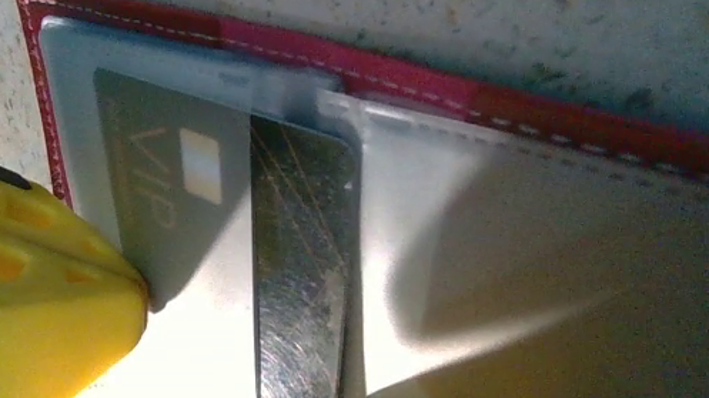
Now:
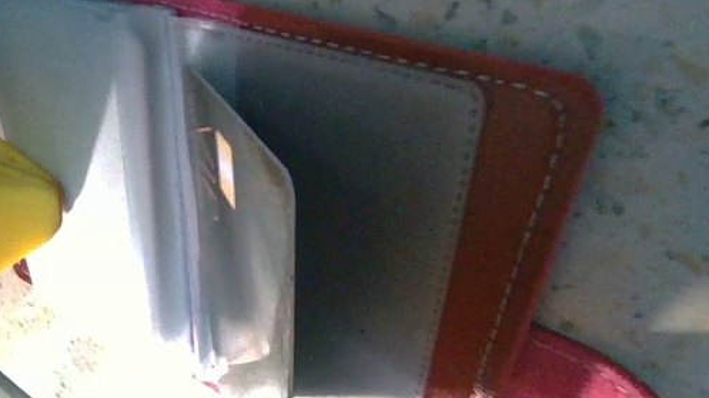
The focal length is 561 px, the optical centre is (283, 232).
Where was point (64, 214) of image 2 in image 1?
[152, 315]
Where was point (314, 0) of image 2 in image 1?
[590, 99]
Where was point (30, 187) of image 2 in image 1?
[110, 294]
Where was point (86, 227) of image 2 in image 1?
[179, 335]
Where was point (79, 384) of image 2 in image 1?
out of view
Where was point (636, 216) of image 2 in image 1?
out of view
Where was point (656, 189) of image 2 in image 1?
out of view
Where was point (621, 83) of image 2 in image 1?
out of view
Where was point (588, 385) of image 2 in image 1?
out of view
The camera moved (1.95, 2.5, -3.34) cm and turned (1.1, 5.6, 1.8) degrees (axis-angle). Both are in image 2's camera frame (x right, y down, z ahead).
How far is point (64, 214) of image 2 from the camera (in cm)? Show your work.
Match in image 1: (152, 315)
Lens distortion: small
Without the rotation = (152, 315) rotated by (-1.1, -5.6, -1.8) degrees = (95, 334)
Parallax in y = 334 - 214 = 120 px
Pixels from centre = 334 - 232 = 102 px
Depth = (focal length * move down - pixels from centre * move ahead) / parallax = (561 * 2.5 - 102 * (-3.34)) / 120 = (1402.5 - (-340.68)) / 120 = 1743.18 / 120 = 14.5 cm
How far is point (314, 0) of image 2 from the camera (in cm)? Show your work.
Match in image 1: (590, 99)
Lens distortion: small
Without the rotation = (590, 99) rotated by (-1.1, -5.6, -1.8) degrees = (517, 108)
Parallax in x = 517 - 314 = 203 px
Pixels from centre = 517 - 283 = 234 px
Depth = (focal length * move right - pixels from centre * move ahead) / parallax = (561 * 1.95 - 234 * (-3.34)) / 203 = (1093.95 - (-781.56)) / 203 = 1875.51 / 203 = 9.2 cm
